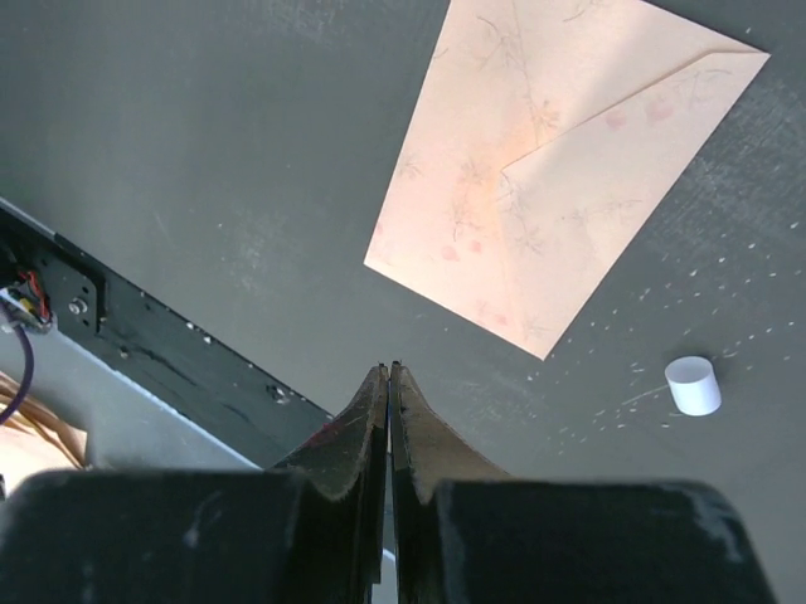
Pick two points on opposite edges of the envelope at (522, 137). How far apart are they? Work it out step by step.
Physical size ≈ 11.1 cm
Edge pixels: (423, 84), (654, 207)
Size in pixels = √((654 - 423)² + (207 - 84)²) = 262 px
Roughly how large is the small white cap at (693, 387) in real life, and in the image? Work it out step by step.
Physical size ≈ 2.7 cm
Edge pixels: (684, 358), (703, 414)
Size in pixels = √((703 - 684)² + (414 - 358)²) = 59 px
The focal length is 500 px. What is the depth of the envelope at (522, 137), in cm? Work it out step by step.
Depth = focal length × physical size / size in pixels = 500 × 11.1 / 262 = 21.2 cm
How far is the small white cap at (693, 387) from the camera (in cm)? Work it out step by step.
Depth = focal length × physical size / size in pixels = 500 × 2.7 / 59 = 22.9 cm
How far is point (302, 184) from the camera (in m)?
0.267
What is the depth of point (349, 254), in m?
0.281
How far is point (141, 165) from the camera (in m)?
0.304
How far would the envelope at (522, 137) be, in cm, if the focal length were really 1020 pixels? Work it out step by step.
Depth = focal length × physical size / size in pixels = 1020 × 11.1 / 262 = 43.2 cm
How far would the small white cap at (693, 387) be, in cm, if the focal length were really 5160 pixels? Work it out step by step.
Depth = focal length × physical size / size in pixels = 5160 × 2.7 / 59 = 236.1 cm
